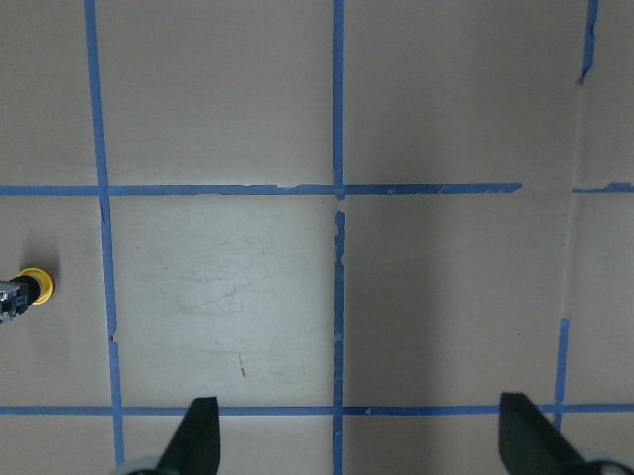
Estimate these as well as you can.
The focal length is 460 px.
Q: What's the depth to the surface at (529, 339), in millimetres? Digits only.
A: 492
Q: How far back from the lens is the surface at (452, 65), in millimetres? Digits only.
A: 454
Q: Find the depth of the surface at (492, 80). I need it in millimetres. Digits only.
A: 456
Q: How far would I have to move to get from the surface at (492, 80) to the surface at (243, 245) in a straight line, in millimetres? Digits only.
A: 301
Q: Let me know the depth of the surface at (223, 383). I need it in millimetres. Digits only.
A: 496
Q: I want to know how far the surface at (137, 395) is from the camera. I need it in millimetres. Digits only.
A: 496
Q: Guess how far the surface at (243, 245) is from the lens. I need it in millimetres. Digits only.
A: 476
